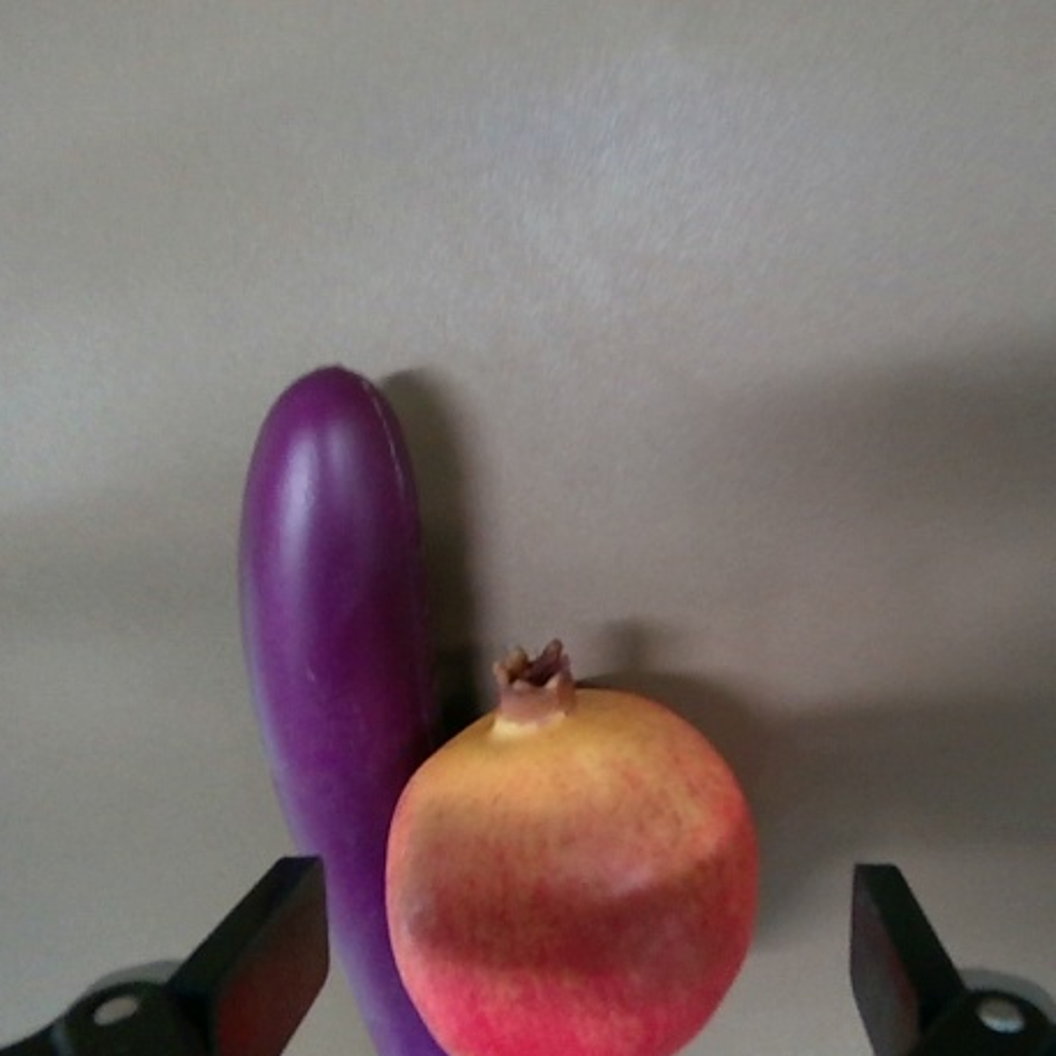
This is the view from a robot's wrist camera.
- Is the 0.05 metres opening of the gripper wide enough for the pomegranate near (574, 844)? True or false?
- false
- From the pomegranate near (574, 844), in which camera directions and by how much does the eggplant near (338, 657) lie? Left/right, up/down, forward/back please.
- 0.053 metres left, 0.029 metres up and 0.032 metres forward
